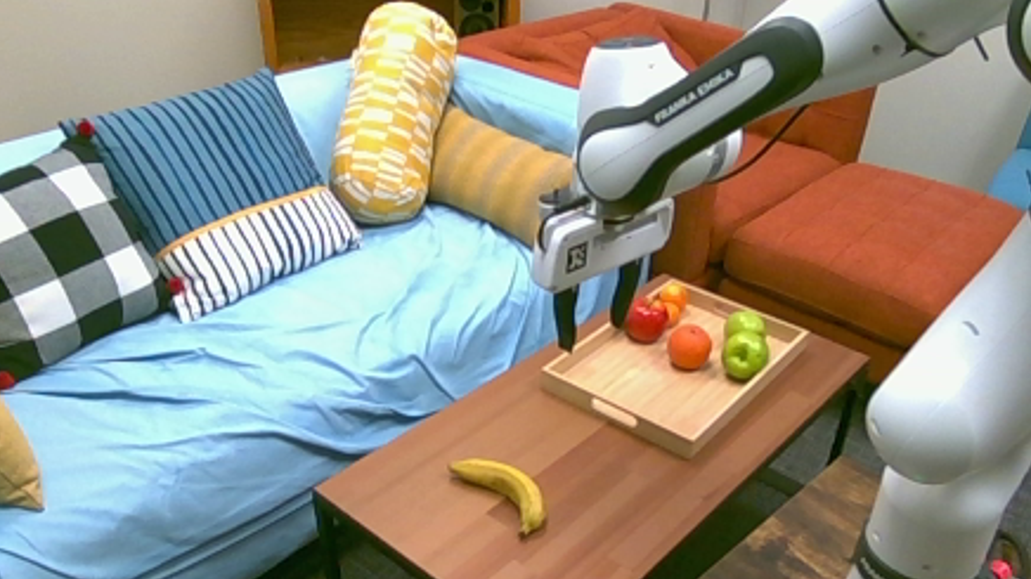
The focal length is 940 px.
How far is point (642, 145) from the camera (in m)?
0.837
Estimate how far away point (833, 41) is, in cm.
73.0
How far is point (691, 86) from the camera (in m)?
0.792
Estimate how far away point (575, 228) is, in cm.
100.5
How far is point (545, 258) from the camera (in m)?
1.012
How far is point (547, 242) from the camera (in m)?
1.004
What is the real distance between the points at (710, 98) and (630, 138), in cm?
8.4
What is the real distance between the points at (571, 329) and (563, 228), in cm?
14.3
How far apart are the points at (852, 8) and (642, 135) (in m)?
0.197
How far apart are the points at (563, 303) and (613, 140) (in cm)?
26.3
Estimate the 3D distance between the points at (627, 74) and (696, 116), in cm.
15.8
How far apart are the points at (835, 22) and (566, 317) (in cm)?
45.5
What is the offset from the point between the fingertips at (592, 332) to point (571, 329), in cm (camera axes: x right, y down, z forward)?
-3.0, 0.0, -5.3
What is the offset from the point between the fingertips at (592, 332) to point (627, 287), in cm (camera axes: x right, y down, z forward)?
4.2, -5.4, -1.3
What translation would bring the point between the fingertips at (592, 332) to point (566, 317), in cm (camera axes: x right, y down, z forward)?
-3.6, -1.3, -5.9
